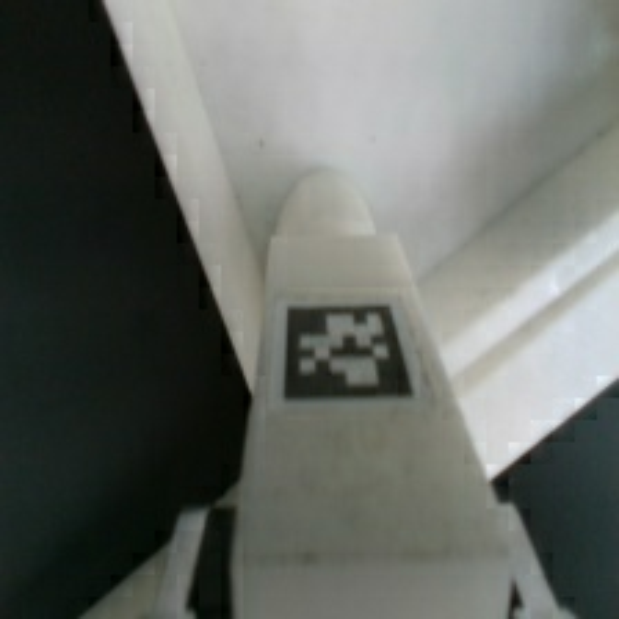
Along the viewing direction, how far away is the surface at <426, 205>? Give it in cm. Round it. Don't use digits.

fourteen centimetres

Along the viewing direction, how far away is the surface at <211, 410>? Give it in cm. Round it. Don't use digits.

fifteen centimetres

Along the viewing direction, how far away is the surface at <371, 357>? Give it in cm. Round it. Don't use digits.

eight centimetres

Along the viewing direction, how far away is the surface at <288, 484>? Give it in cm. Round it. Don't use digits.

six centimetres

Along the viewing direction, how far away is the surface at <64, 186>? Give it in cm. Round it. Don't use digits.

thirteen centimetres

